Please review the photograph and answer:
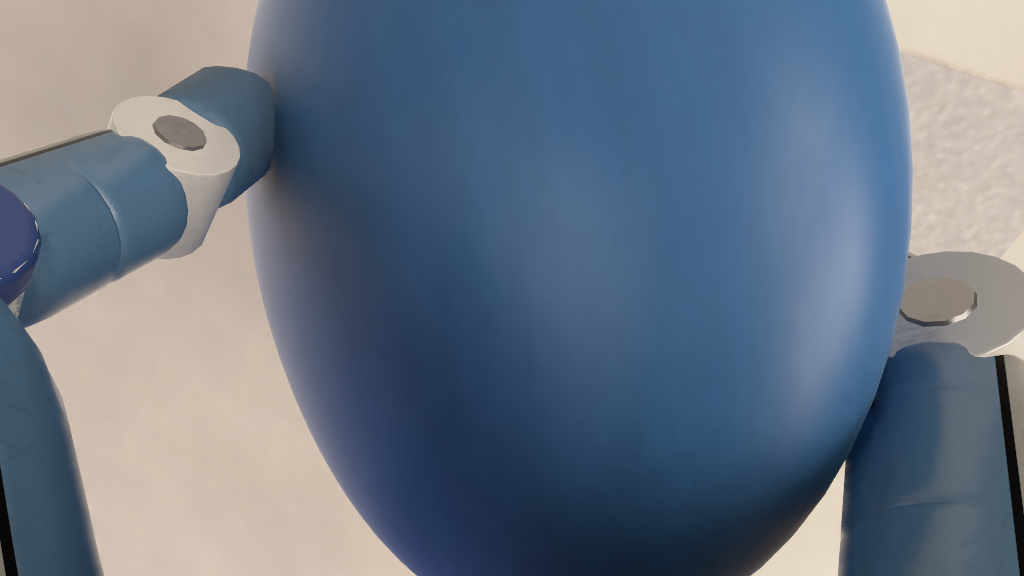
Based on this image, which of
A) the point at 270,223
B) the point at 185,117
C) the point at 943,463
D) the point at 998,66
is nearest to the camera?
the point at 943,463

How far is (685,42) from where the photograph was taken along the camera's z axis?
0.062 m

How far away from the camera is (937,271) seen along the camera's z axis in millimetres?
78

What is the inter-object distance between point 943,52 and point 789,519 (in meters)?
0.239

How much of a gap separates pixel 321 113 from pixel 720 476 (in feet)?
0.223

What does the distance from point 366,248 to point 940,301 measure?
65mm

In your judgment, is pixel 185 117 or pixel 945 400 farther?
pixel 185 117

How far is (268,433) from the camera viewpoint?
383 millimetres

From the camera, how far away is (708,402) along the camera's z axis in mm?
64

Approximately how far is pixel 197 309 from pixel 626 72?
12.31 inches

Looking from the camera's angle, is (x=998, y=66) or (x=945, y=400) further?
(x=998, y=66)

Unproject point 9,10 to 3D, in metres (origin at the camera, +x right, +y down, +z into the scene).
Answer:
(-0.179, -0.099, 0.251)

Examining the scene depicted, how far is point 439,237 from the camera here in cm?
7.8

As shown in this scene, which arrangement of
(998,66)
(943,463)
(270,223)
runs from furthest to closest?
1. (998,66)
2. (270,223)
3. (943,463)

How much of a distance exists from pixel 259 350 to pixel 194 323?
0.032 m

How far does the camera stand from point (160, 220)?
0.286 feet

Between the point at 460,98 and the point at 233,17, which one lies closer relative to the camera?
the point at 460,98

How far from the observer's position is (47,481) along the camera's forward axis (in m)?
0.056

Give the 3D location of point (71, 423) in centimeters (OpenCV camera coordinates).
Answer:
(-24.2, 7.4, 38.6)

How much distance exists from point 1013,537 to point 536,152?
5.1cm

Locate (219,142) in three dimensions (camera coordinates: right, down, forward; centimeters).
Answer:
(-4.1, -2.0, 9.8)

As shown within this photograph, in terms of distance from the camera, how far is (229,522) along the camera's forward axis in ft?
1.430

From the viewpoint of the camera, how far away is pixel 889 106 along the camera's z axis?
0.203 ft
